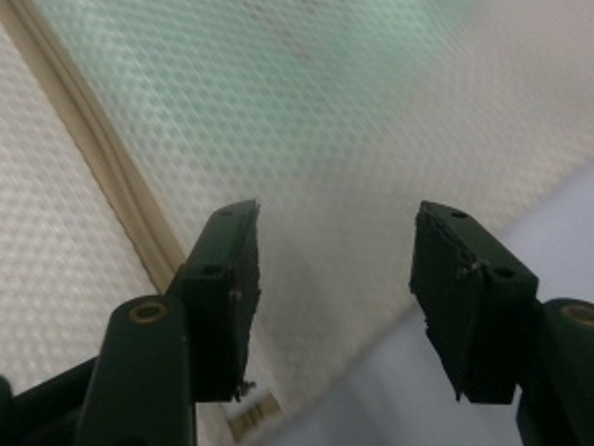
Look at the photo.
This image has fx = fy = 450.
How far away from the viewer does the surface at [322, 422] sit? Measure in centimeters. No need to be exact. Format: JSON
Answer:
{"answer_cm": 13}
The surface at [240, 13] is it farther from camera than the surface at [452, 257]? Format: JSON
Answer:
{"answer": true}
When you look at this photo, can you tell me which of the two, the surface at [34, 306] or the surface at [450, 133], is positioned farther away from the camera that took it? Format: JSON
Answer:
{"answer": "surface at [450, 133]"}
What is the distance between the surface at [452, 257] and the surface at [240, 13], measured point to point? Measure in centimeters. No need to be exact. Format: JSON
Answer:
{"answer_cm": 12}
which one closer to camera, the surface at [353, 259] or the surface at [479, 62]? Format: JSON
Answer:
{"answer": "surface at [353, 259]"}
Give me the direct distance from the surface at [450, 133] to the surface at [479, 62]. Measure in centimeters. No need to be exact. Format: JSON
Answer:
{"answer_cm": 3}
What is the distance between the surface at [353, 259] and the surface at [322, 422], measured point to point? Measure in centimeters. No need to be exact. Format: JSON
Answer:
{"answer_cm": 5}
